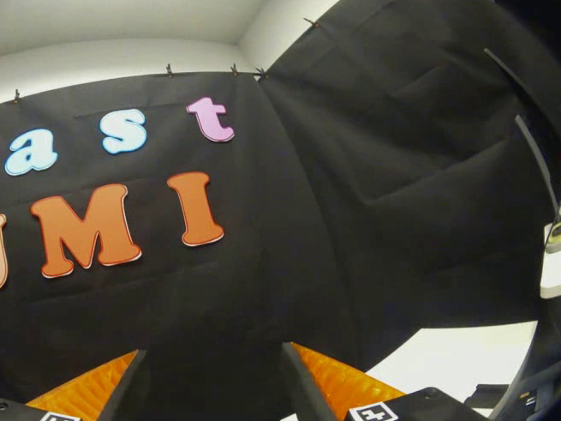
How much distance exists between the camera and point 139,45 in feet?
5.498

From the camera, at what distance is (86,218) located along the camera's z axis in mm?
796

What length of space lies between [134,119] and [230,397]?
4.581ft

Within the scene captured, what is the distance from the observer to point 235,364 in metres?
0.927

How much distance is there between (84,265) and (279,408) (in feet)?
3.617

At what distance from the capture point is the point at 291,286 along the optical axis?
110.5cm

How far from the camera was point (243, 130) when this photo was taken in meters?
1.274

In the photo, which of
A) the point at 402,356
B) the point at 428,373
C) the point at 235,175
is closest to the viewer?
the point at 428,373

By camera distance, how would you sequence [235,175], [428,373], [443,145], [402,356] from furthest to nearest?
[235,175] > [443,145] > [402,356] > [428,373]

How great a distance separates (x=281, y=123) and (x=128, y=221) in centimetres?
93.5

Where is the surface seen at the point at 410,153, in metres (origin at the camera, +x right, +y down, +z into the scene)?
(0.526, -0.265, 1.013)

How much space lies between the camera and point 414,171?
1.000 m

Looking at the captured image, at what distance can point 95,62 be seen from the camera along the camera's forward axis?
1.438m

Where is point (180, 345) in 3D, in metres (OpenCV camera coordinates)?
(-0.337, 0.554, 0.843)

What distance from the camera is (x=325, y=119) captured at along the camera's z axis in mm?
1265

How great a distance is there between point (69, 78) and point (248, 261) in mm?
1806

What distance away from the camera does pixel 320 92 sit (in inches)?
50.70

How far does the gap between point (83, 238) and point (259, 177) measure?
77.8cm

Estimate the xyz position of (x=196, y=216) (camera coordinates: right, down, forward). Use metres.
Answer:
(-0.310, 0.023, 1.009)

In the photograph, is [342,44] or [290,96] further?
[290,96]

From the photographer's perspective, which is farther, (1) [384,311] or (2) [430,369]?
(1) [384,311]

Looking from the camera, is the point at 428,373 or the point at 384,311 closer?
the point at 428,373

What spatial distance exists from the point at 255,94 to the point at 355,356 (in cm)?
159.5
